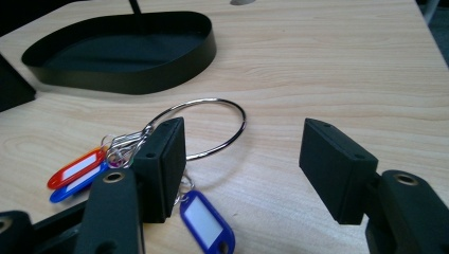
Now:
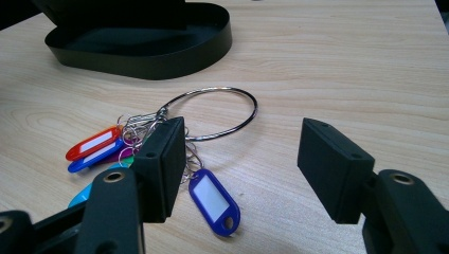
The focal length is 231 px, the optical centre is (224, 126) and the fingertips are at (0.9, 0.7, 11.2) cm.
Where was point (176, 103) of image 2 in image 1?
[163, 119]
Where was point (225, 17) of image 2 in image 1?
[207, 24]
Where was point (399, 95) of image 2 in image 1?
[388, 97]
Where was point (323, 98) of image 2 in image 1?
[312, 105]
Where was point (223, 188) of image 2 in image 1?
[215, 210]
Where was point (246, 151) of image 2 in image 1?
[237, 167]
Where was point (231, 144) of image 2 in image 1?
[222, 160]
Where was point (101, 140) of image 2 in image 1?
[84, 164]
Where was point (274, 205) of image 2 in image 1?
[270, 224]
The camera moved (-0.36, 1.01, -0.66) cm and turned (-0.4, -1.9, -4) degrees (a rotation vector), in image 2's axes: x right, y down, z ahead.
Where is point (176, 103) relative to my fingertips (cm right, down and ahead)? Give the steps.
Match in image 1: (163, 119)
Lens distortion: small, but the parallax is too slight for a reliable depth
Estimated depth ≈ 22.9 cm
Right of the camera = (x − centre x) × depth / focal length = (176 − 224) × 22.9 / 231 = -4.8 cm
Down from the camera = (y − centre y) × depth / focal length = (103 − 126) × 22.9 / 231 = -2.3 cm
Offset = (right, down, depth) − fingertips = (-4.8, -2.3, 22.9) − (0.9, 0.7, 11.2) = (-5.7, -3.0, 11.7) cm
Would closing now pinch that exact spot? no
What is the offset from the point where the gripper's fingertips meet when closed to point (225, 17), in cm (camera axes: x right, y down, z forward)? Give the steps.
Match in image 1: (207, 24)
Lens distortion: small
With the camera's turn undone = (207, 24) rotated by (0.4, 1.9, 4) degrees = (222, 22)
Parallax in y = 22 − 17 = 5 px, too small to triangulate
Estimated depth ≈ 30.6 cm
Right of the camera ≈ 0.1 cm
Down from the camera ≈ -14.6 cm
Offset = (right, down, depth) − fingertips = (0.1, -14.6, 30.6) − (0.9, 0.7, 11.2) = (-0.8, -15.3, 19.4) cm
Would closing now pinch that exact spot? no
